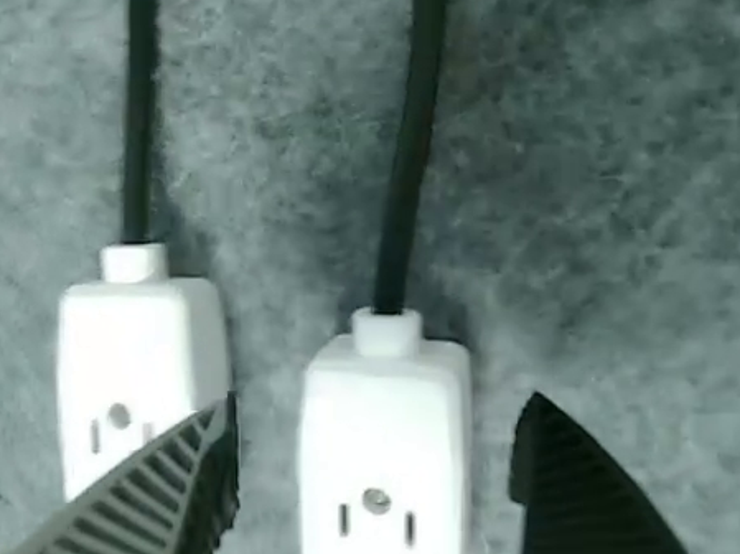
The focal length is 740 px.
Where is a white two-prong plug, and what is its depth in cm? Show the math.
Position in the image: (383, 439)
Endpoints: (298, 466), (466, 469)
Span in pixels = √((466 - 298)² + (469 - 466)²) = 168 px
Real span ≈ 2.9 cm
Distance from the camera = focal length · real span / span in pixels = 740 · 2.9 / 168 = 12.8 cm
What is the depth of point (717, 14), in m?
0.11
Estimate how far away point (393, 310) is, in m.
0.13
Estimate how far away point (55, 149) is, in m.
0.16
